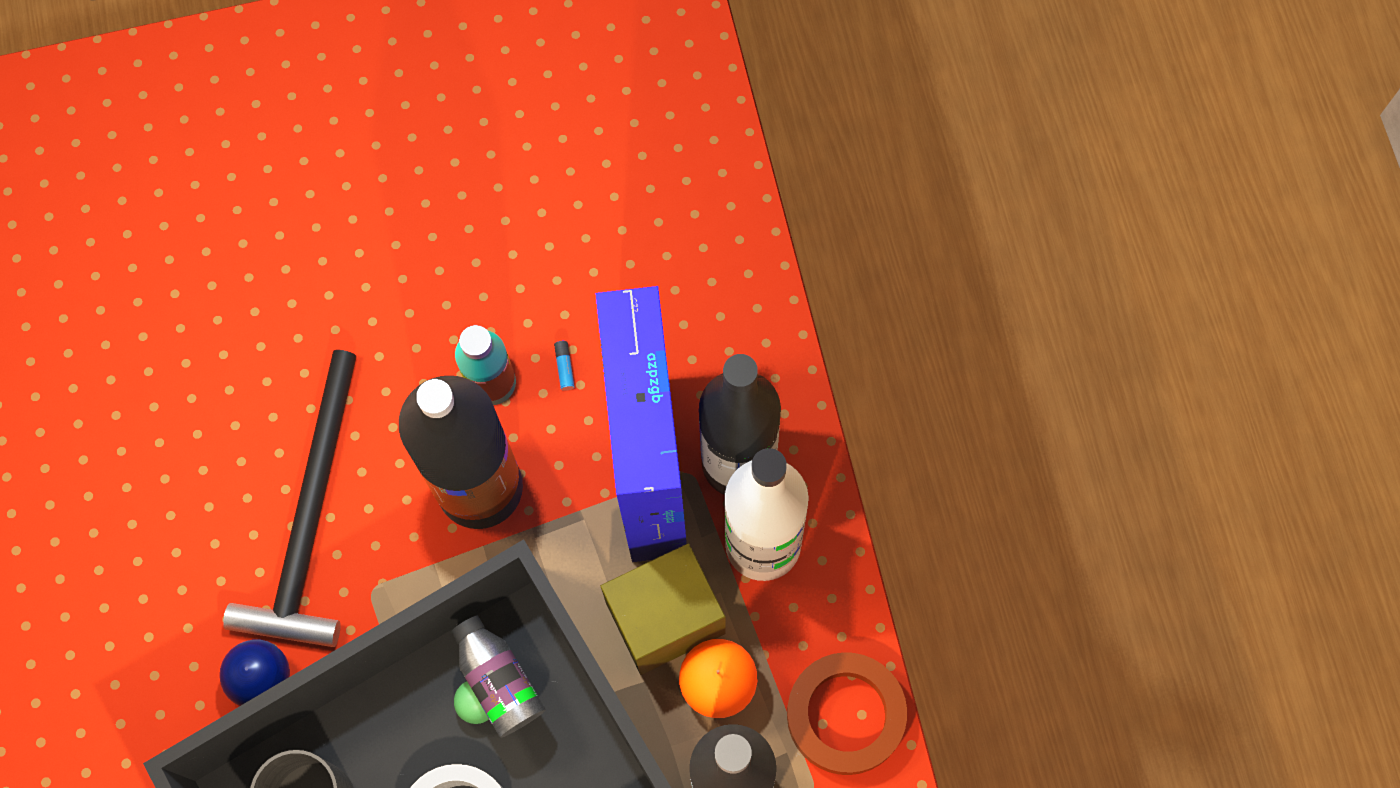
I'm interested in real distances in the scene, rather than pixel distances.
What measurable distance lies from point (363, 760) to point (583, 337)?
48.0cm

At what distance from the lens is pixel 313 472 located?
1.918m

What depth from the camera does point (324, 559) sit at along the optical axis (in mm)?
1917

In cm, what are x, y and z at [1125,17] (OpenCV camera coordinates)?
(67.5, -59.8, 303.2)

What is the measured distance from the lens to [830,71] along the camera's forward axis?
301.2 cm

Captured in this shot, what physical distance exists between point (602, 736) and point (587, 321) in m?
0.429

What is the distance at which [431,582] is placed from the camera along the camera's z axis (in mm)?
1908

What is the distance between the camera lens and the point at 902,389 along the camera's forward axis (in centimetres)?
285.5

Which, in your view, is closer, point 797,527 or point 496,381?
point 797,527

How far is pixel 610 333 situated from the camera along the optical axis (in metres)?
1.692

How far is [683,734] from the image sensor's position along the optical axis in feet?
6.101

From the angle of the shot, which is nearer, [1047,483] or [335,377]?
[335,377]

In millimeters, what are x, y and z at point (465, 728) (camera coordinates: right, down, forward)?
(-229, 326, 1862)

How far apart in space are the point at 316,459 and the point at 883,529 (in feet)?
3.597

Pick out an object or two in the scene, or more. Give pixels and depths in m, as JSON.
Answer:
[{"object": "ball", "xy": [252, 670], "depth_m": 1.818}, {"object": "bottle", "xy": [765, 516], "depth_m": 1.701}]

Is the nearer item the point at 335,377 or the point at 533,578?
the point at 533,578

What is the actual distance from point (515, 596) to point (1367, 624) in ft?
4.667

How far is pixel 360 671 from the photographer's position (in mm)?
1835
